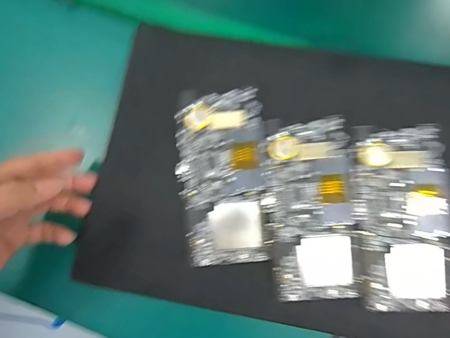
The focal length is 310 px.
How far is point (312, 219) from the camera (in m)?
0.260
